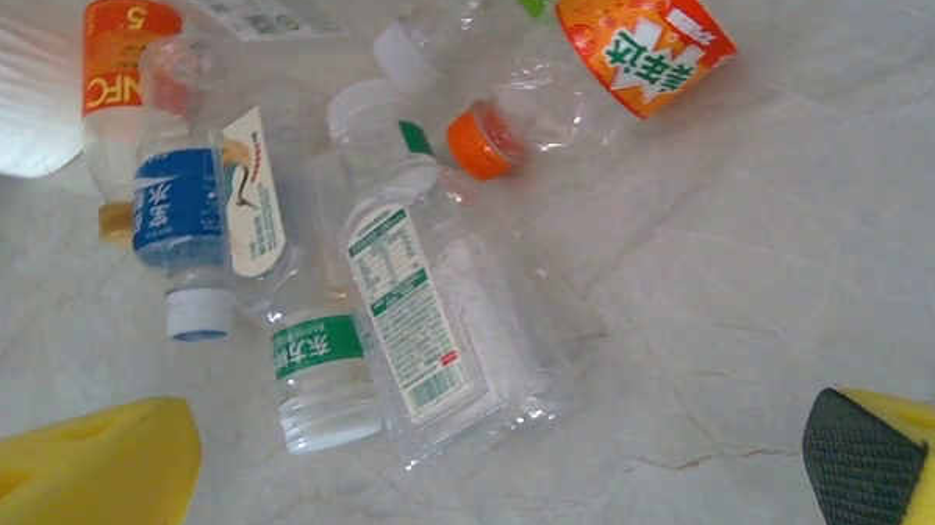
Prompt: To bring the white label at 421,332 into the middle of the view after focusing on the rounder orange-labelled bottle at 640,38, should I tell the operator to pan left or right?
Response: Left.

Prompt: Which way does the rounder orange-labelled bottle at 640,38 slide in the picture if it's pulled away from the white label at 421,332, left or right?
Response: Right.

